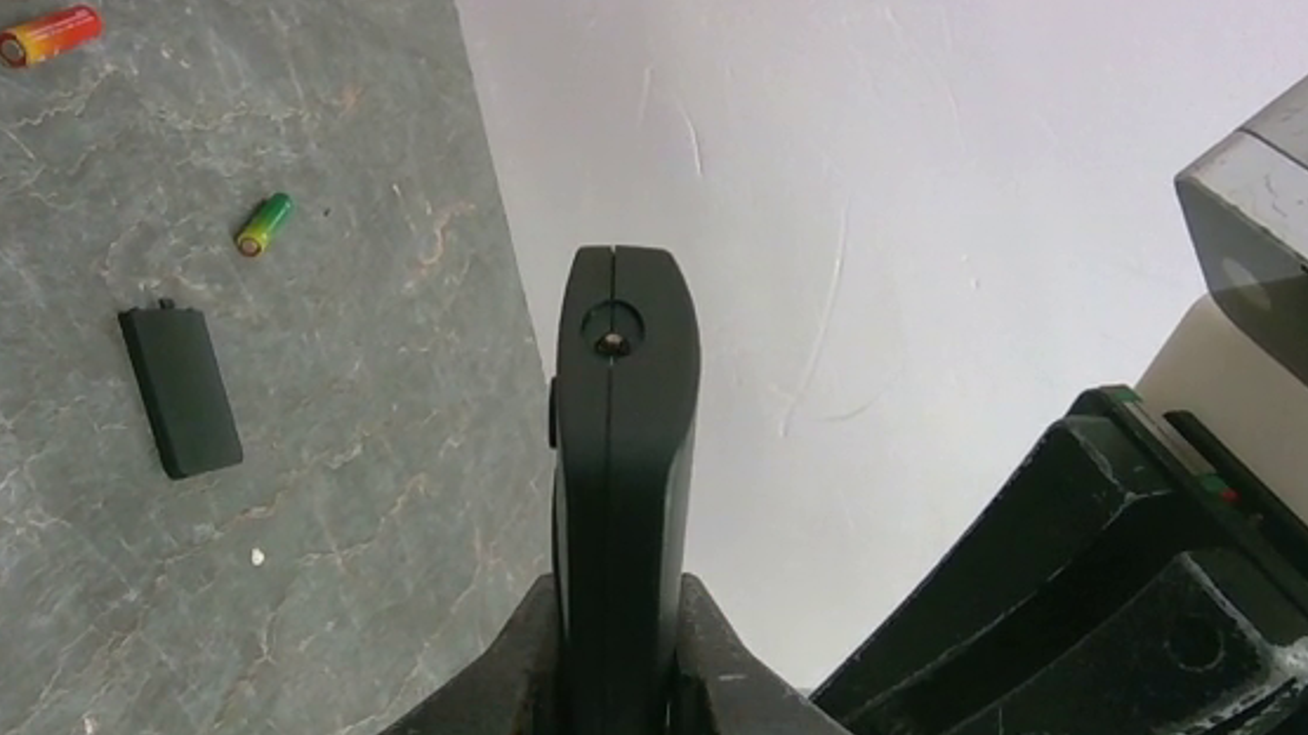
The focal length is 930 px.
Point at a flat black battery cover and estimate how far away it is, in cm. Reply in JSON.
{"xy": [180, 387], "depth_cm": 30.8}
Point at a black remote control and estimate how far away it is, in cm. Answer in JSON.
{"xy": [621, 455], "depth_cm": 8.1}
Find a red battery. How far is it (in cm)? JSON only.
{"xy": [48, 34], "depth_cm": 27.5}
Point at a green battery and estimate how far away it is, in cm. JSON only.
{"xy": [265, 222], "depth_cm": 37.6}
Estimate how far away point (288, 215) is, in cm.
39.8
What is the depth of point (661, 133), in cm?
77.8
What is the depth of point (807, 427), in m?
0.80
